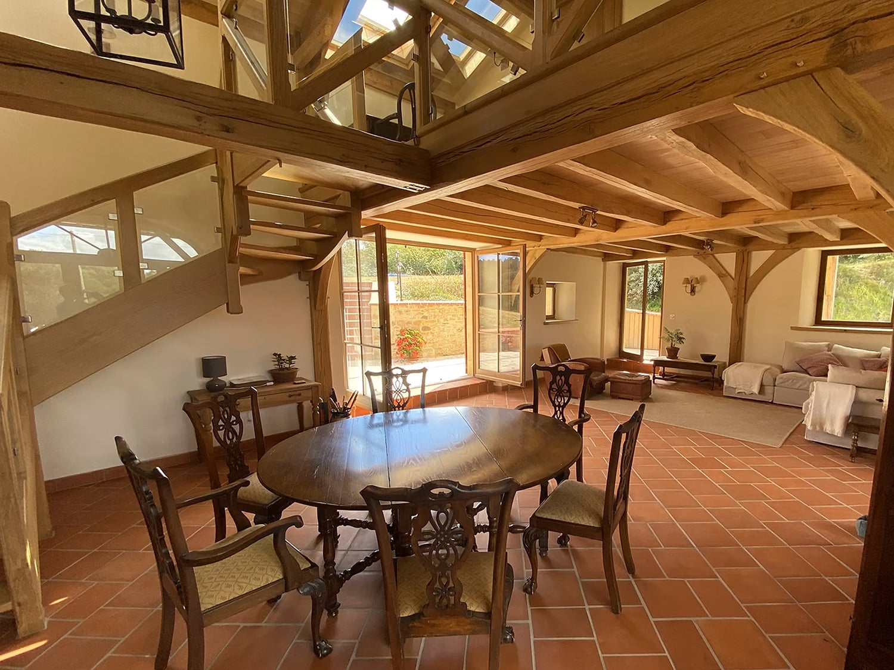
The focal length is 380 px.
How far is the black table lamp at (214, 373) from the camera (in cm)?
337.1
